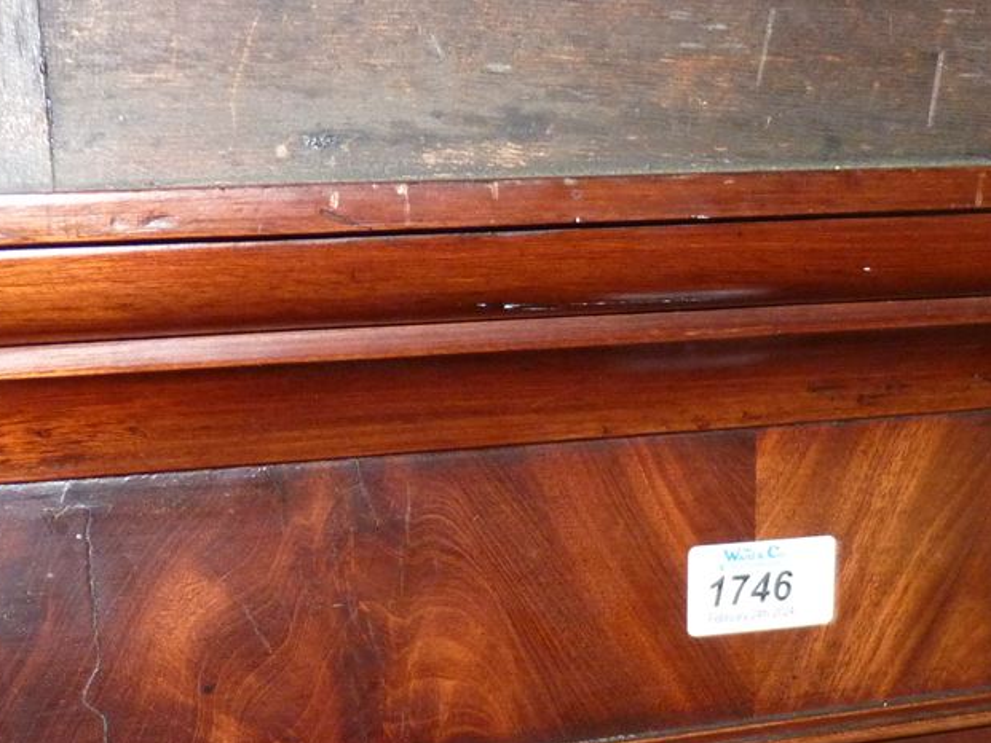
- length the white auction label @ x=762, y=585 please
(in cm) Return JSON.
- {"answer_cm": 3.5}
